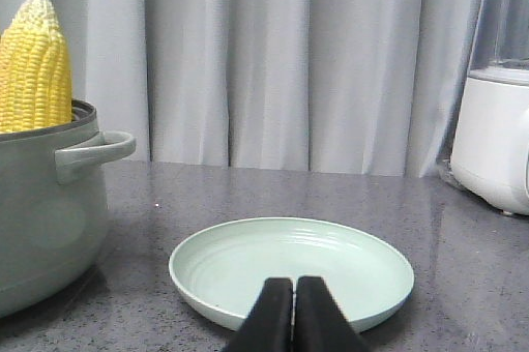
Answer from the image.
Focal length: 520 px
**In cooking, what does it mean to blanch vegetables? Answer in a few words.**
Boil briefly, then cool quickly

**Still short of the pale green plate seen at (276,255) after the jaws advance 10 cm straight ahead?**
yep

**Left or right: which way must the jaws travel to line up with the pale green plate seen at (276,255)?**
left

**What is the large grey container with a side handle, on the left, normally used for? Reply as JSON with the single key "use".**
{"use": "cooking food"}

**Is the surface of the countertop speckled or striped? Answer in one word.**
Speckled

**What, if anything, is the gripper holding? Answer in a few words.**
Nothing, it's empty

